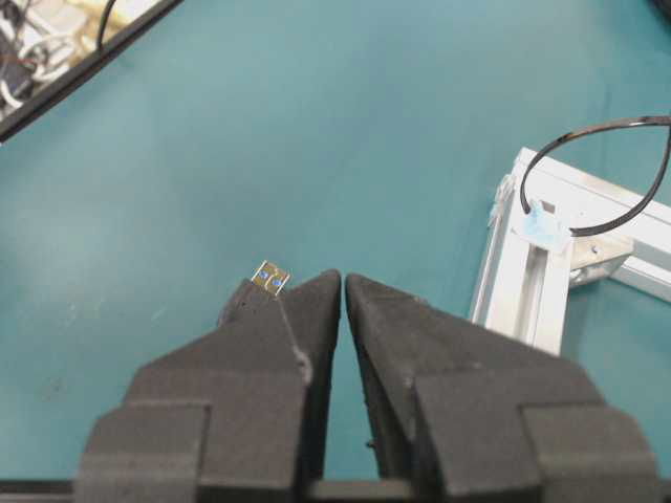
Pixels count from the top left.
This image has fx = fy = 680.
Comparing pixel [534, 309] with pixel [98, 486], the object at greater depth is pixel [534, 309].
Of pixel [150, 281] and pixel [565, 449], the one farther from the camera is pixel [150, 281].
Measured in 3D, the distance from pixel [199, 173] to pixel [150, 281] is 6.4 cm.
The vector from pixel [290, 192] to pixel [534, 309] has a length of 11.8 cm.
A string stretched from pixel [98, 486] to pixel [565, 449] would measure 4.6 cm.
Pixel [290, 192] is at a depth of 30.8 cm.
